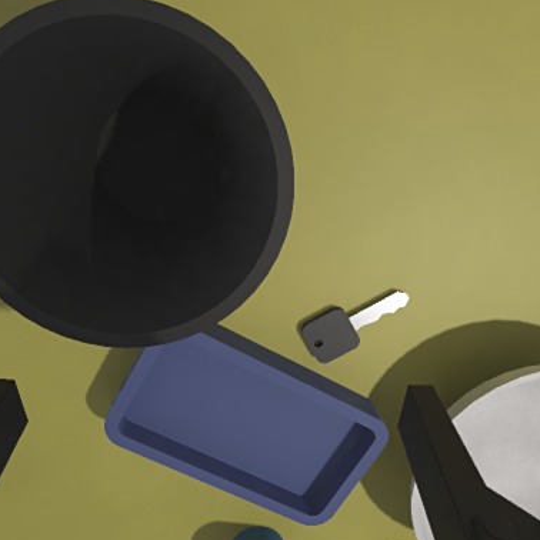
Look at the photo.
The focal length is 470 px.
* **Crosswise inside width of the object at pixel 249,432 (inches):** 2.1
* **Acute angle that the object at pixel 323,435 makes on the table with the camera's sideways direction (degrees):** 31
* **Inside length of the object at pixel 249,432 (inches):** 4.2
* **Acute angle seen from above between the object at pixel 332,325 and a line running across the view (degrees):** 28
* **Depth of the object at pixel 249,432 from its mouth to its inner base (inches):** 0.4
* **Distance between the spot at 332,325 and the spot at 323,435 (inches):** 2.2
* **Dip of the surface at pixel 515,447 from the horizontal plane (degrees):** 0
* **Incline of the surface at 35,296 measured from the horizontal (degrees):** 81
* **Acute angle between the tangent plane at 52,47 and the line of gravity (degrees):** 9
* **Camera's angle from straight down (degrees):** 19
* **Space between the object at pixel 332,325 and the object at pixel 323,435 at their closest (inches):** 0.3
